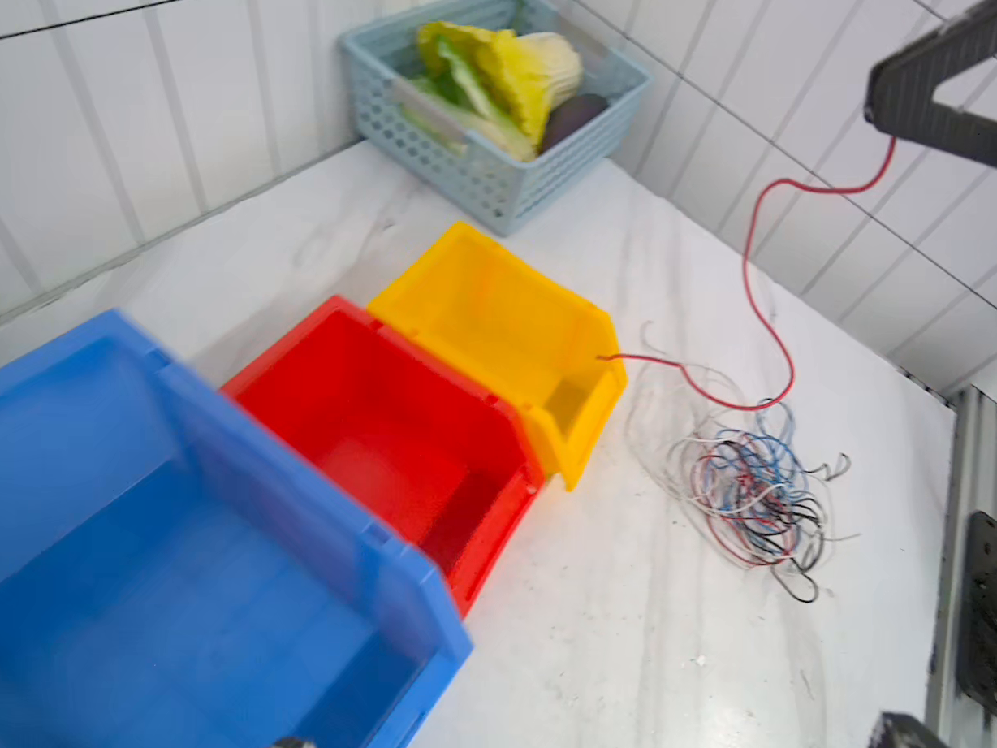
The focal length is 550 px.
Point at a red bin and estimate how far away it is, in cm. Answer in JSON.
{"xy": [397, 426], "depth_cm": 40.4}
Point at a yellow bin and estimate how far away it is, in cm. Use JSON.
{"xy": [521, 335], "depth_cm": 46.1}
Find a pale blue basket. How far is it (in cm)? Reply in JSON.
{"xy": [499, 189], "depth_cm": 49.9}
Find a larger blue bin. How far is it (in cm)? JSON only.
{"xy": [93, 595], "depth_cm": 30.0}
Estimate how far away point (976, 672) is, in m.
0.46
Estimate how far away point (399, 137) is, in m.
0.52
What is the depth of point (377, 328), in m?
0.35
